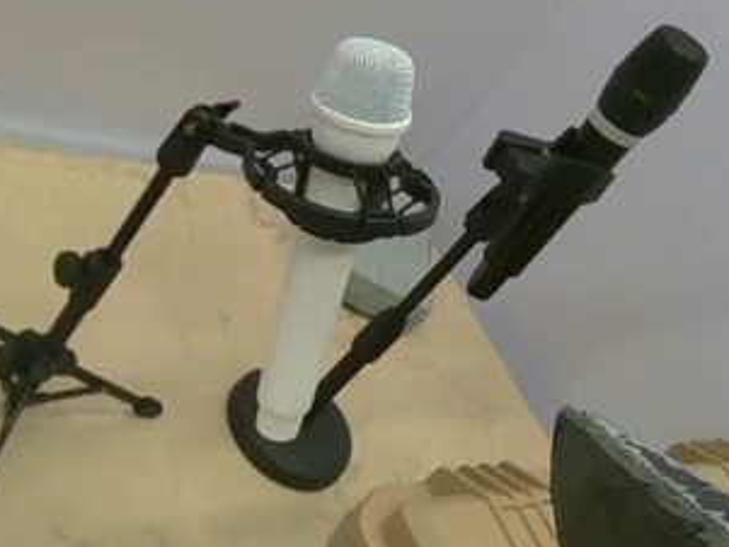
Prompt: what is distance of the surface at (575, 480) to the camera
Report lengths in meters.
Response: 0.136 m.

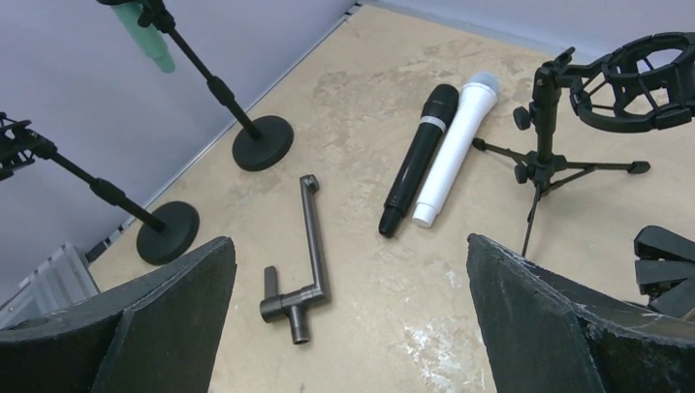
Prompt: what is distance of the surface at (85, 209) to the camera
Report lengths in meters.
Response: 0.730 m.

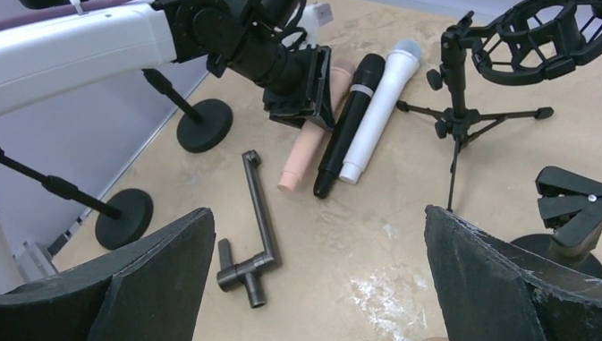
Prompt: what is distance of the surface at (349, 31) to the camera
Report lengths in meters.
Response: 0.685 m.

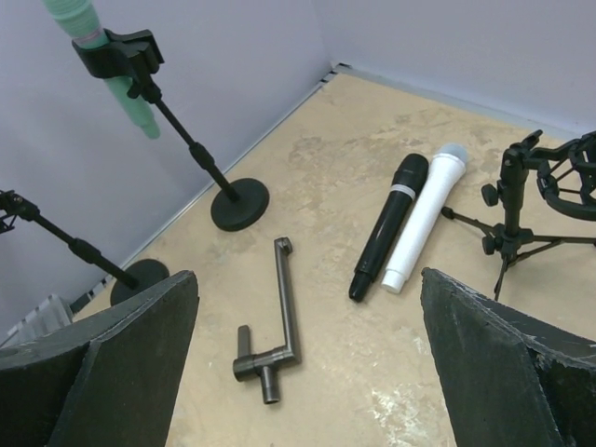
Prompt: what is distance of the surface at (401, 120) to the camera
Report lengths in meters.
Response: 0.697 m.

